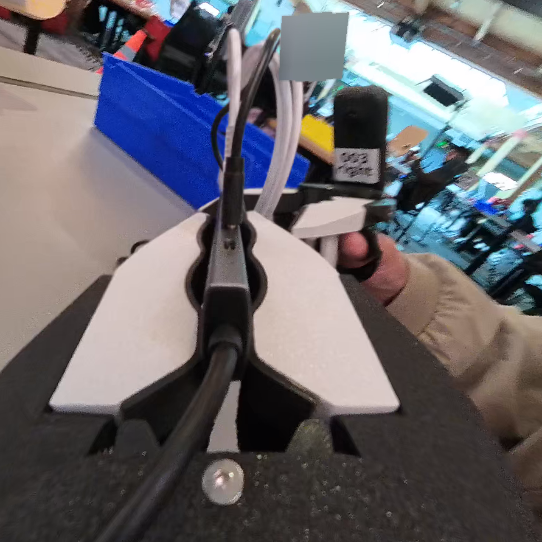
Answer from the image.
distance from point [282, 240] to the dark grey hub near [227, 273] is roughly 37 millimeters
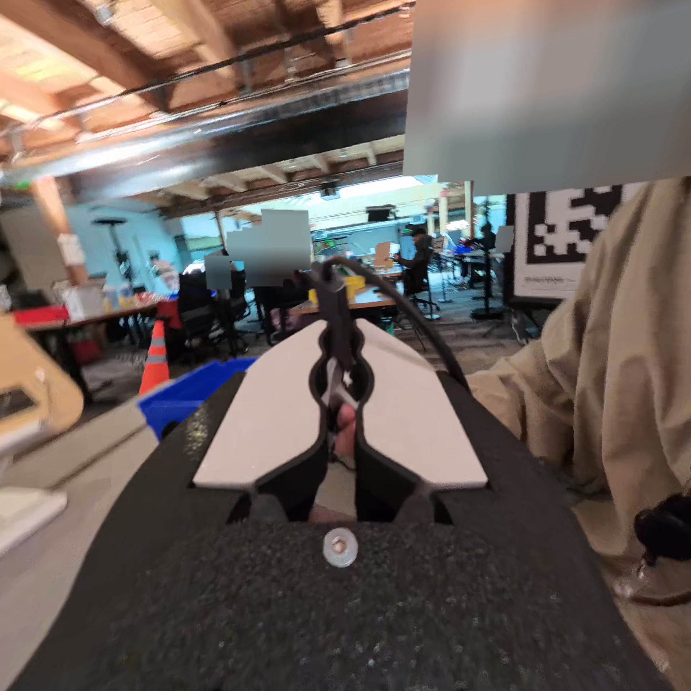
distance from point [106, 393] to point [56, 567] is roughly 3194 millimeters
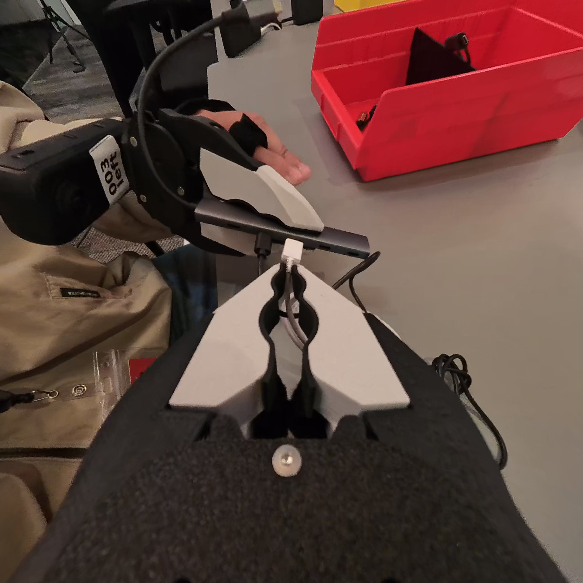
distance from point [152, 140] to point [567, 2] is roughly 493 millimeters
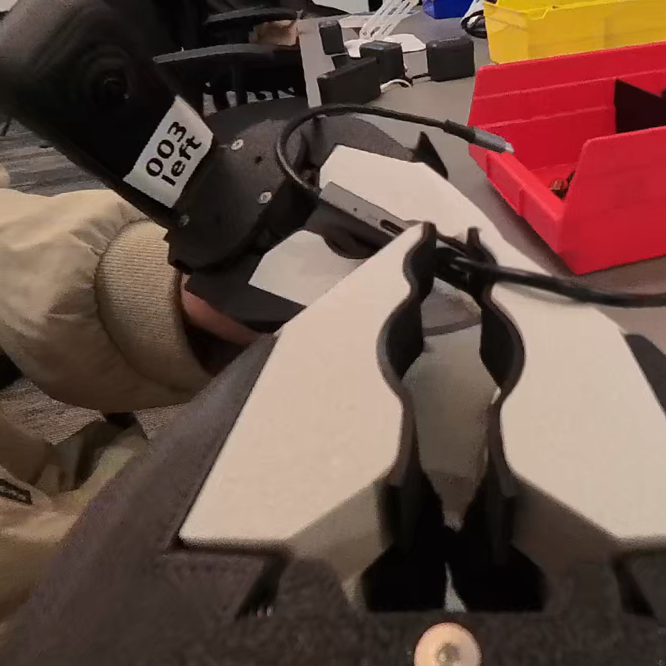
distance from point [310, 365] to the like white sticker near [171, 161] is roughly 172 millimeters
